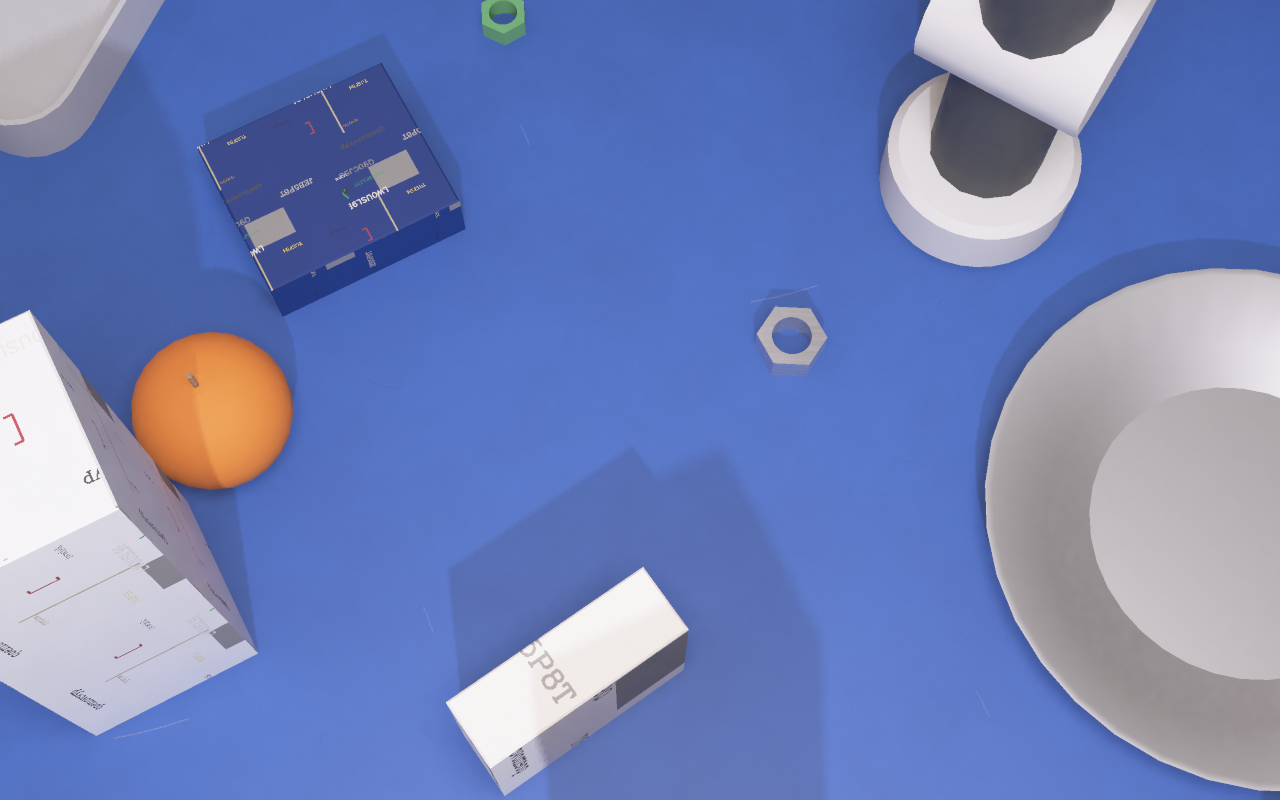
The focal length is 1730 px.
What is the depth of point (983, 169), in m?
0.703
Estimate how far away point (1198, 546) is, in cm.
70.4
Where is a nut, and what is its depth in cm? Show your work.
Pixel: (795, 323)
Edges: (755, 341), (825, 341)
Span in pixels = 825 - 755 = 70 px
Actual span: about 2.9 cm
Distance from the camera = focal length * actual span / span in pixels = 1730 * 2.9 / 70 = 71.7 cm
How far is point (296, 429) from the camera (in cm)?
72.5
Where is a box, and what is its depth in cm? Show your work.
Pixel: (333, 188)
Edges: (240, 231), (426, 142)
Span in pixels = sqrt((426 - 240)^2 + (231 - 142)^2) = 206 px
Actual span: about 8.7 cm
Distance from the camera = focal length * actual span / span in pixels = 1730 * 8.7 / 206 = 73.1 cm
